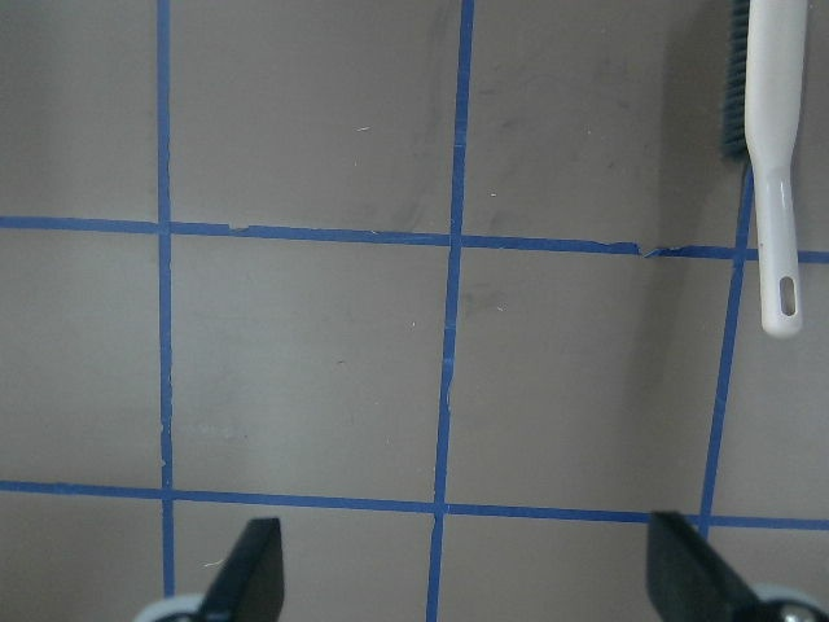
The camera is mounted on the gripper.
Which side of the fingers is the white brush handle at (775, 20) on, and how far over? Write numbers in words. Nine inches right.
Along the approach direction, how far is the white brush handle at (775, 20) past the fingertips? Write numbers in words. Eleven inches.
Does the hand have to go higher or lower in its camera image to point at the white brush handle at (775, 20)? Up.
